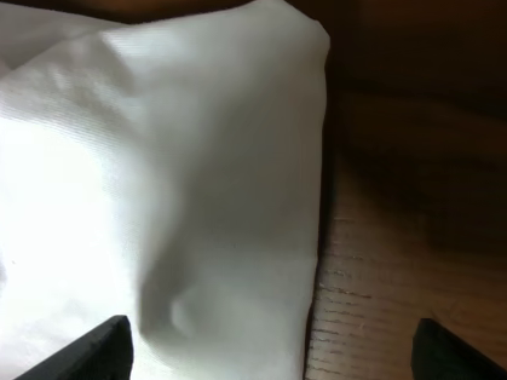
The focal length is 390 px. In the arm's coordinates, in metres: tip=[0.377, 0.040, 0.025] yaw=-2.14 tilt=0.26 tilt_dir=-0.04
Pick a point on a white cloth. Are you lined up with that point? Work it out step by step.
White cloth: at (104, 142)
Where the gripper would land: (285, 298)
Error right in the image ≈ -0.052 m
Error up in the image ≈ 0.048 m
Image right, in the arm's axes = (cos(yaw), sin(yaw)) = (cos(-2.14), sin(-2.14)) = (-0.539, -0.842)
Image up, in the arm's axes = (-sin(yaw), cos(yaw)) = (0.842, -0.539)
Move = error right × image right + error up × image up = -0.052 × (-0.539, -0.842) + 0.048 × (0.842, -0.539) = (0.068, 0.018) m
Target = tip + move = (0.377, 0.040) + (0.068, 0.018) = (0.445, 0.058) m
Length of the move = √(0.068² + 0.018²) = 0.070 m
Lined up (within 0.02 m)? 0.070 ≥ 0.02, so no
